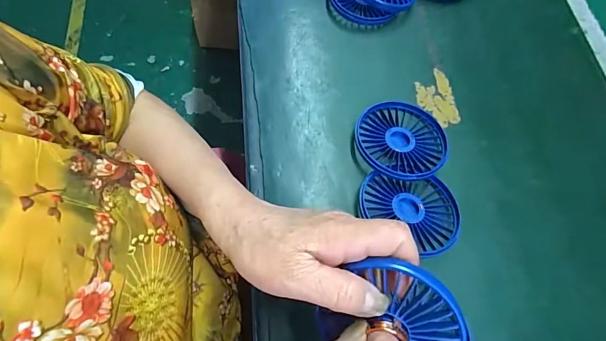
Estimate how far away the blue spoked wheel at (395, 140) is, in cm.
34.8
